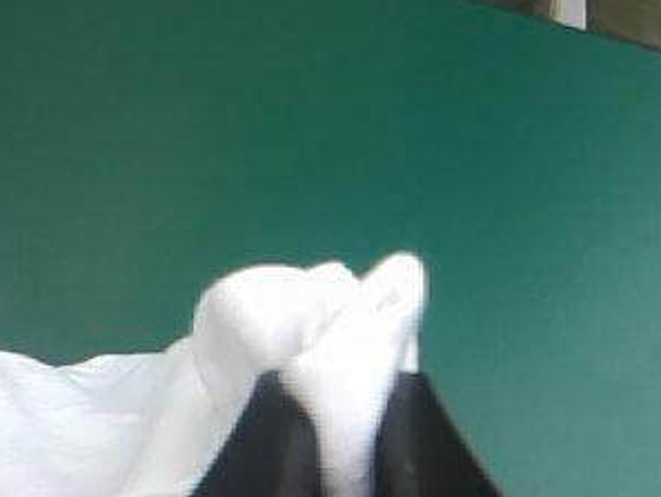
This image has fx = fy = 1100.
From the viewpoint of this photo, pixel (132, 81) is 72.5 cm away.
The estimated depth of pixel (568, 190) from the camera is 64.4 cm.
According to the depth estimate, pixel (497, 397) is 57.8 cm from the camera.
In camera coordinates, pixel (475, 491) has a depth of 9.4 cm.
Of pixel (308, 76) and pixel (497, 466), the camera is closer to pixel (497, 466).
